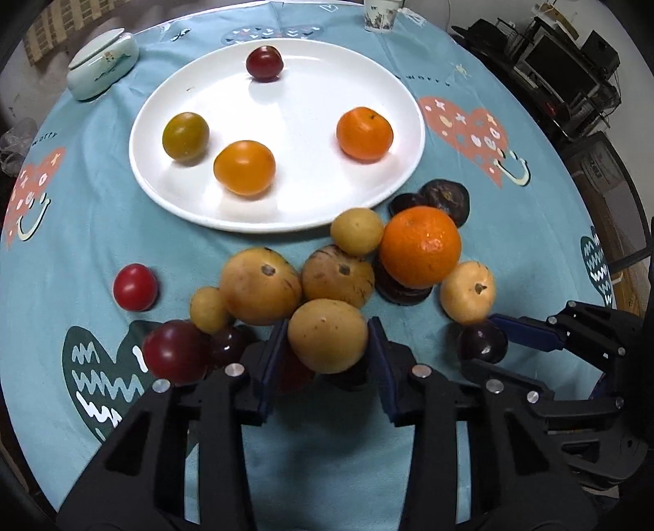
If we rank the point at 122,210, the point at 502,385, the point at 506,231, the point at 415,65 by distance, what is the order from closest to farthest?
the point at 502,385
the point at 122,210
the point at 506,231
the point at 415,65

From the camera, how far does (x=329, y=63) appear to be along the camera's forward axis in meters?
0.220

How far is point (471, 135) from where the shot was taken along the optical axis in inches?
9.38

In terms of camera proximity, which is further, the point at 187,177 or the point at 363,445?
the point at 187,177

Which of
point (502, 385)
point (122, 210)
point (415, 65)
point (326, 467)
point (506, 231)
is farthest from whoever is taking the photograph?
point (415, 65)

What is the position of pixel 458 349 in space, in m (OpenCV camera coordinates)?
(0.080, 0.055, 0.131)

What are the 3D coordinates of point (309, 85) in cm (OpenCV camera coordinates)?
(-1.8, -18.1, 21.6)

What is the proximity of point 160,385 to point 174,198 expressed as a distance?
4.75 inches

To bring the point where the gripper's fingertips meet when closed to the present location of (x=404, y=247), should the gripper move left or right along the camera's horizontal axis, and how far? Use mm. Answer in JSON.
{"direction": "right", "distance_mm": 38}

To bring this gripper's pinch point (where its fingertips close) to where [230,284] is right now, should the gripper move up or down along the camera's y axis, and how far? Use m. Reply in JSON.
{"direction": "up", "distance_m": 0.022}

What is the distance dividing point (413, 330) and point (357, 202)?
9.2 cm

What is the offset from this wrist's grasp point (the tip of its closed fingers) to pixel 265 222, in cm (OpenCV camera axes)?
(-3.7, -5.7, 1.7)

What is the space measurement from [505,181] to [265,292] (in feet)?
0.918

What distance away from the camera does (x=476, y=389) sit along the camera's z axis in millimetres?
68

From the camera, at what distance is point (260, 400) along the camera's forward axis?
0.068 metres

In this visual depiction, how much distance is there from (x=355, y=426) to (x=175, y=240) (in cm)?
17.2

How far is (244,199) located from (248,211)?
0.012m

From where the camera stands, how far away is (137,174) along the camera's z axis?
0.425 feet

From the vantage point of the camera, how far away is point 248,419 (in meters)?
0.064

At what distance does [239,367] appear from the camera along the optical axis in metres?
0.077

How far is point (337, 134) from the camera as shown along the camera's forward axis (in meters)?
0.176

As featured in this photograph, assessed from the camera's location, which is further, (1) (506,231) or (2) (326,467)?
(1) (506,231)

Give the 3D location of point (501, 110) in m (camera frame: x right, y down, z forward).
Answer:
(0.281, -0.240, 0.277)

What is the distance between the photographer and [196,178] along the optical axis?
0.540ft

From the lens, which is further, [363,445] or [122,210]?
[122,210]

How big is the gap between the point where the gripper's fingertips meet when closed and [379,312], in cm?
4.4

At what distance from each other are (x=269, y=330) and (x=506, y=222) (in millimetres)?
240
